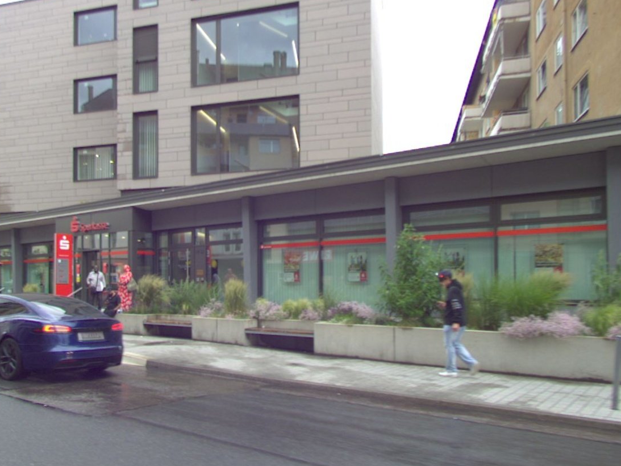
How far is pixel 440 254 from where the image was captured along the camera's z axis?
42.3ft

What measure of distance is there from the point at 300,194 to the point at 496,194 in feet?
18.8

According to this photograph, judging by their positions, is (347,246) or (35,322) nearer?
(35,322)

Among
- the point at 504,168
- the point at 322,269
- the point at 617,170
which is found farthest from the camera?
the point at 322,269

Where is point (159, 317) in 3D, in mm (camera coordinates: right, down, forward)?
(-4413, 2423, 16094)

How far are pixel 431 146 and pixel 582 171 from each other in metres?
3.55

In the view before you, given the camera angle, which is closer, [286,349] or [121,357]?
[121,357]

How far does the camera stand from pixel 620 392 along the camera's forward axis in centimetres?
899

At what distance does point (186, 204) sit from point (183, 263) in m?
4.74

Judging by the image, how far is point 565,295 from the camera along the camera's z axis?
1110 centimetres

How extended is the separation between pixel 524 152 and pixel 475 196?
1644mm

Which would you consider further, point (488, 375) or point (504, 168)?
point (504, 168)

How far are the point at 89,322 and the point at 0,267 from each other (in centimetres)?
2419

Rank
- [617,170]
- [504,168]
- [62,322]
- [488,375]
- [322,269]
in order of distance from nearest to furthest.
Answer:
[62,322], [488,375], [617,170], [504,168], [322,269]

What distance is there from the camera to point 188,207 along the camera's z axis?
2072 cm

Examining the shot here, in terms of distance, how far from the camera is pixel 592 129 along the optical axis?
1313 cm

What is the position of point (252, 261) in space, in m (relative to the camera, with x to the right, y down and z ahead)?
(-1.96, 0.93, 18.84)

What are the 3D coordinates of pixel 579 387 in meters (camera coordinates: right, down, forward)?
(4.05, 2.32, 9.29)

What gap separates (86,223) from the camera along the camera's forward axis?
2249 cm

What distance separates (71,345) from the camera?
8078 mm

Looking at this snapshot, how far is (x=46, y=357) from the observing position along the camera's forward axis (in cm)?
809

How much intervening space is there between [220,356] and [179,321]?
12.4 ft

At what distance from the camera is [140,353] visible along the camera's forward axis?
9095 millimetres
